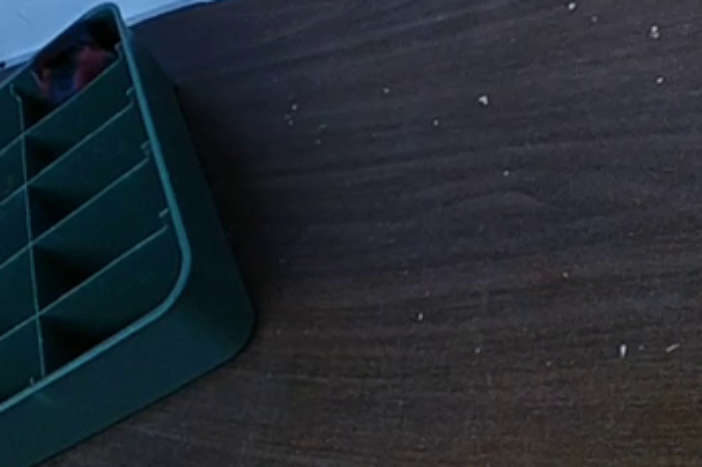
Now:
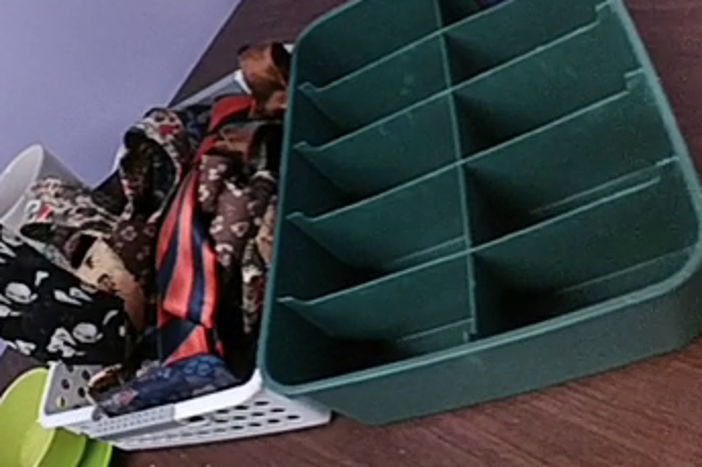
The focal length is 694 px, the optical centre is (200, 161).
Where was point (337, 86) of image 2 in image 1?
out of view
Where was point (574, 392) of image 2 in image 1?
[159, 412]
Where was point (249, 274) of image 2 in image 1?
out of view
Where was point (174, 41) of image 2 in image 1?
out of view
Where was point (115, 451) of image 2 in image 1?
out of view
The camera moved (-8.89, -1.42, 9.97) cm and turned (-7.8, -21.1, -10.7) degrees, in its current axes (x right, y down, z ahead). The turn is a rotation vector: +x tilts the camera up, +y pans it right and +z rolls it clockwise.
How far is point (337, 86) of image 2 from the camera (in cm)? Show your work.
In image 1: out of view, so can't triangulate
Depth ≈ 48.4 cm
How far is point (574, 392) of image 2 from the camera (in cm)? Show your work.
In image 1: (159, 412)
Lens distortion: too large to triangulate
Depth ≈ 30.3 cm
